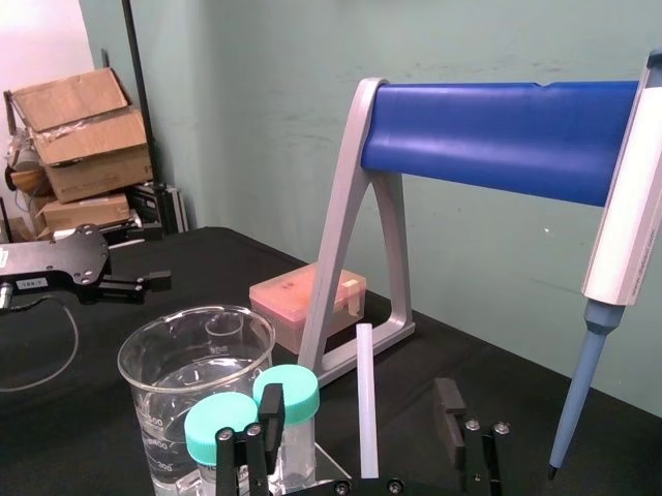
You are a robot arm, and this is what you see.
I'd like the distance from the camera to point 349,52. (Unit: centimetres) 83.7
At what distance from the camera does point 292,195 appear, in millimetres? 1128
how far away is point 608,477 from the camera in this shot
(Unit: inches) 11.6
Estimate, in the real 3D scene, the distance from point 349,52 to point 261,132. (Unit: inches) 15.9
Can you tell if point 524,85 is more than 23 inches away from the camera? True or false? false
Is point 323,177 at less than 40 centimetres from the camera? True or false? false
